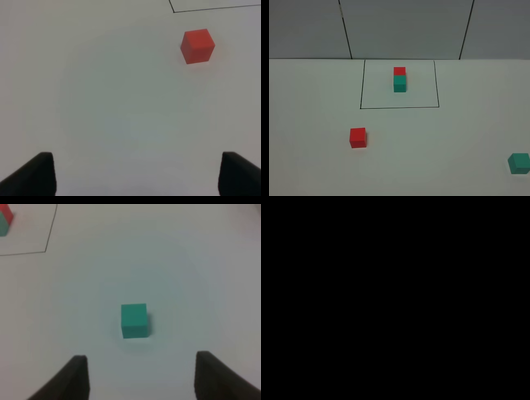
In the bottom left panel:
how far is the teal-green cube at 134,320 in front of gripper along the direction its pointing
20.7cm.
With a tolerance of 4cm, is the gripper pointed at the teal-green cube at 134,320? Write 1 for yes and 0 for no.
0
